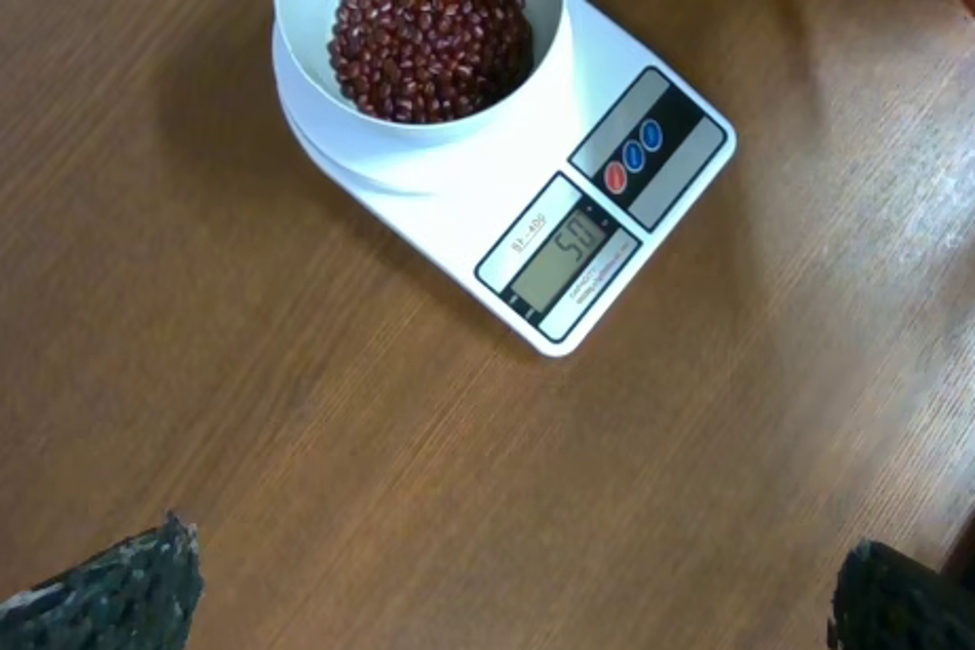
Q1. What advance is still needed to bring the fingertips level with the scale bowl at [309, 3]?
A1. 26.1 centimeters

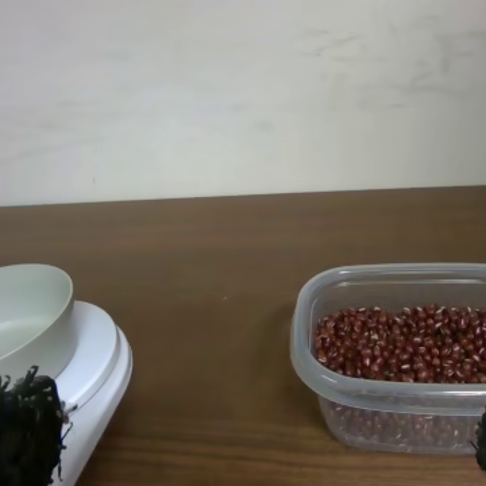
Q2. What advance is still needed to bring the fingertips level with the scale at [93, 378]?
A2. 15.5 centimeters

